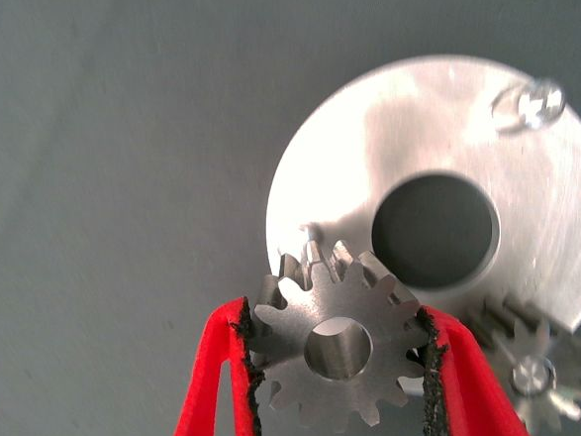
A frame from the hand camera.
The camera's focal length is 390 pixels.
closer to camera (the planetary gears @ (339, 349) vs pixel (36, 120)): The planetary gears @ (339, 349)
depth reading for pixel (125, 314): 17.8 centimeters
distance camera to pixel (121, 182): 17.0 centimeters
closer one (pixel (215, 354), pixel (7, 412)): Pixel (215, 354)
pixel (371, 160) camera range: 15.0 centimeters
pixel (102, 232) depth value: 17.4 centimeters
